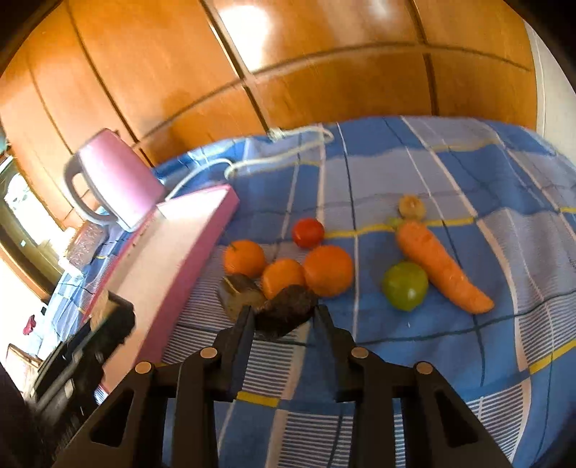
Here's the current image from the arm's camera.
From where this photo was taken, how far away is the spot at [265, 275]?

The depth is 0.176 meters.

Not the pixel distance, the real one: how far is the spot at [344, 295] from the spot at [314, 407]?

Roughly 0.087 meters.

Distance from camera to the spot at [188, 276] minus distance to the spot at [344, 295]: what is it?

The spot at [188, 276] sits 0.055 meters further back.

Between the spot at [262, 196] and the spot at [314, 407], which is at greater depth?

Farther: the spot at [262, 196]

How far does the spot at [125, 272] lie from the point of view of this shot?

I'd estimate 0.305 meters.

Please estimate how far the spot at [265, 275] lies from the spot at [188, 276].

Around 0.098 meters.

If I'm looking through this camera, how far away is the spot at [299, 239]?

It's 0.208 meters away.

I'm wondering how far the spot at [262, 196] is from the spot at [299, 239].

0.121 meters or so.

